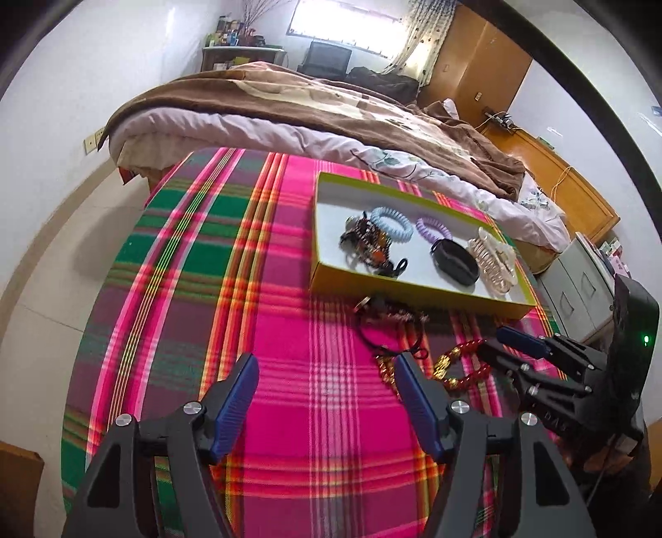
The green-rimmed white tray at column 418, row 286 sits 193 millimeters from the camera.
Of the bed at column 310, row 108 and the plaid cloth at column 207, row 248, the one sitting further away is the bed.
In the real scene, the green-rimmed white tray at column 418, row 286 and the surface at column 324, row 285 are separated by 75 millimeters, point to point.
The distance of the bed at column 310, row 108 from the plaid cloth at column 207, row 248 is about 786 millimeters.
Measured in 3D, the distance from the surface at column 255, row 407 to the surface at column 446, row 427 is 111 millimeters.
The estimated depth of the surface at column 346, row 72 from the camera is 1827 millimeters.
From the camera's viewpoint, the closer of the surface at column 255, row 407 and the surface at column 135, row 202 is the surface at column 255, row 407.
Out of the surface at column 442, row 302 and the surface at column 359, row 487, closest to the camera is the surface at column 359, row 487.
